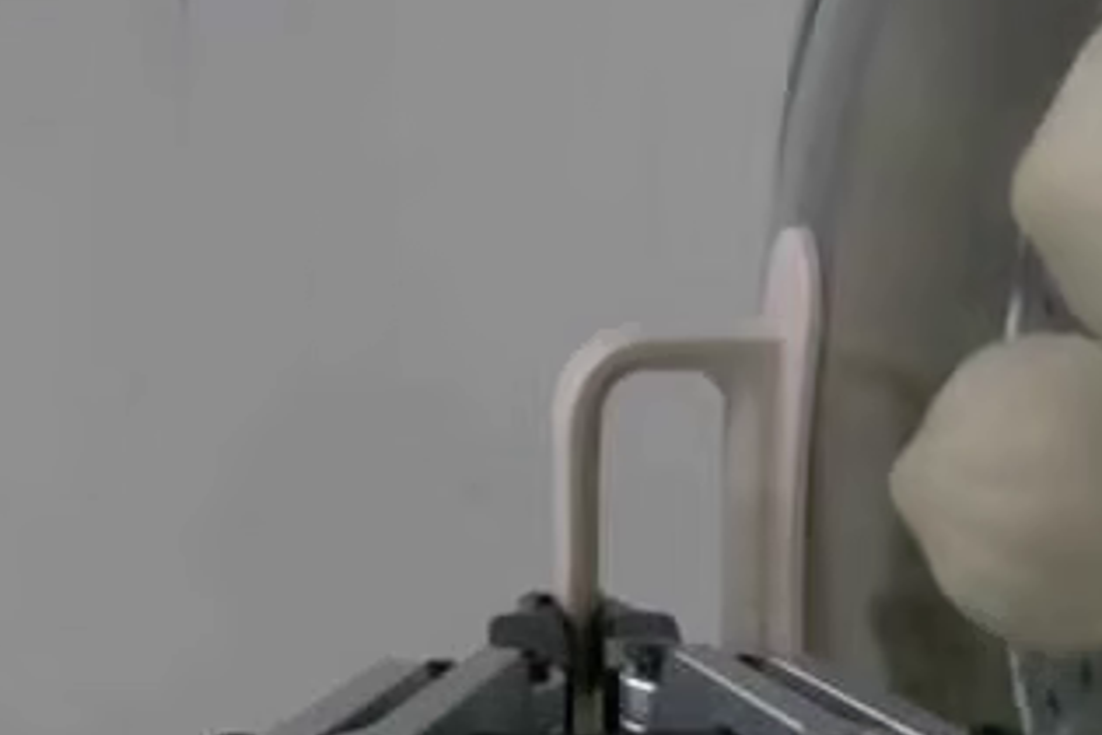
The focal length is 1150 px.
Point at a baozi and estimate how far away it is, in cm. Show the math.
Location: (1023, 477)
Opposite edges: (1026, 337), (1026, 645)
Apparent span = 645 − 337 = 308 px
Physical span ≈ 7.4 cm
Distance from the camera = focal length × physical span ÷ apparent span = 1150 × 7.4 ÷ 308 = 27.6 cm
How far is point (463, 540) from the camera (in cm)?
56.2
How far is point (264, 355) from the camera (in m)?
0.551
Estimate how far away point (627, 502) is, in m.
0.557
